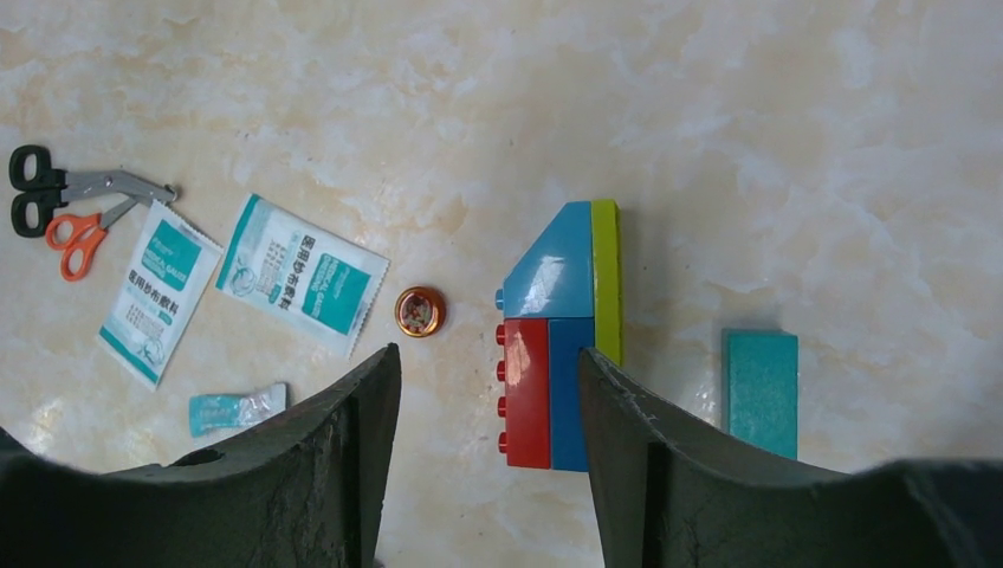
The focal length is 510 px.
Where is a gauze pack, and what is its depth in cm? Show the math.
Position in the image: (308, 277)
Edges: (278, 316), (321, 229)
Span in pixels = √((321 - 278)² + (316 - 229)²) = 97 px
Actual span ≈ 5.6 cm
Distance from the camera = focal length · actual span / span in pixels = 510 · 5.6 / 97 = 29.4 cm
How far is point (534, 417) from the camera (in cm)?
21.6
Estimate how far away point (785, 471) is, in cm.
6.5
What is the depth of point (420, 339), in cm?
26.5
